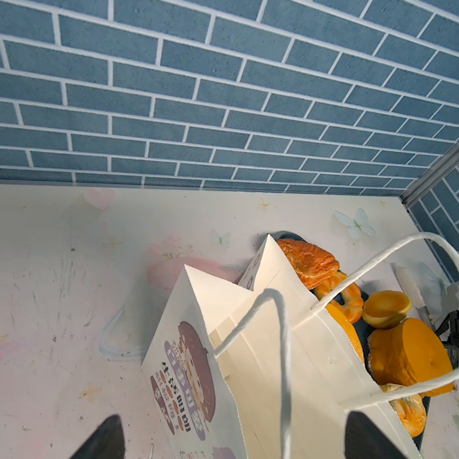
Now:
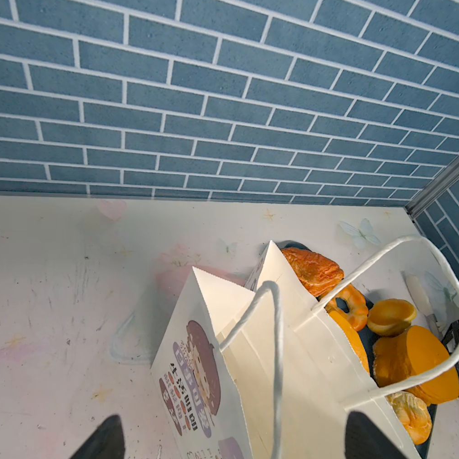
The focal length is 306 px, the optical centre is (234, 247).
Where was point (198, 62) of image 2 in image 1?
[190, 41]
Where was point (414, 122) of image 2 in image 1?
[413, 109]
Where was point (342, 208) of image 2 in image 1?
[338, 197]
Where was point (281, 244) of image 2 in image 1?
[276, 235]
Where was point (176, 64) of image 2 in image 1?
[165, 43]
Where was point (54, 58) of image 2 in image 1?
[32, 34]
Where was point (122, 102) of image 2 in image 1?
[109, 84]
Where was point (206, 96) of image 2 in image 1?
[198, 78]
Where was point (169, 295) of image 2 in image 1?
[161, 288]
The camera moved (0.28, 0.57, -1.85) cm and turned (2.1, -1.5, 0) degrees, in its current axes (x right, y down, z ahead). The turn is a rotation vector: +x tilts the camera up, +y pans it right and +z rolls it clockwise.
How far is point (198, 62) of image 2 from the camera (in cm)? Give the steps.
Same point in image 1: (190, 41)
Lens distortion: small, but non-square pixels can throw off triangulation
Depth: about 45.5 cm
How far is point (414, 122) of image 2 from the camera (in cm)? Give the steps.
Same point in image 1: (413, 109)
Lens distortion: small, but non-square pixels can throw off triangulation
Depth: about 66.5 cm
